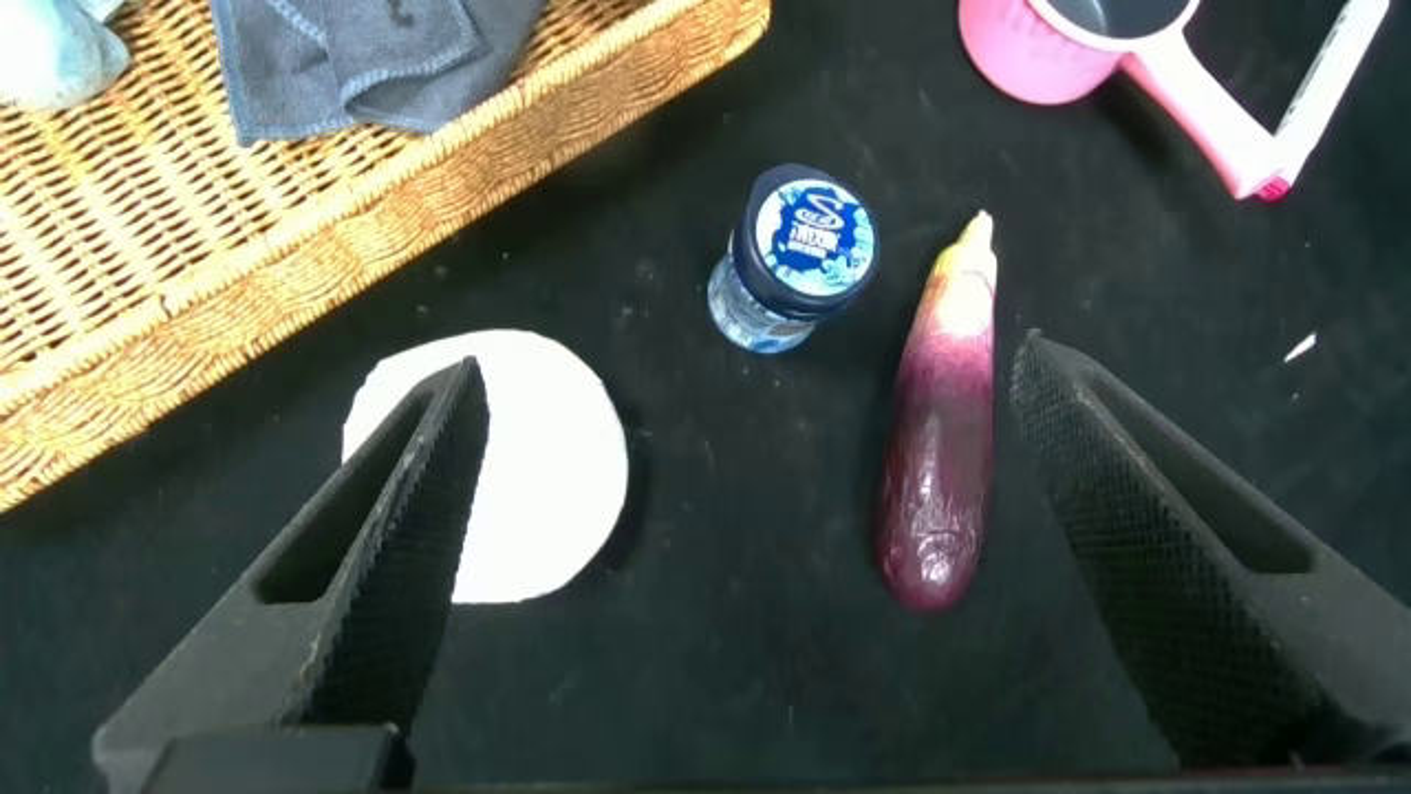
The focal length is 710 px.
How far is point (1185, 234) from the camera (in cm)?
33.5
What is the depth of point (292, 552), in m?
0.075
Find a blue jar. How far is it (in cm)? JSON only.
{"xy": [794, 254], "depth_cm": 22.6}
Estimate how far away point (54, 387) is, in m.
0.216
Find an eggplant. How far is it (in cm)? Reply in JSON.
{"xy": [938, 428], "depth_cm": 26.9}
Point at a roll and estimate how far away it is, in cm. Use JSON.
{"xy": [519, 464], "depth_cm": 26.6}
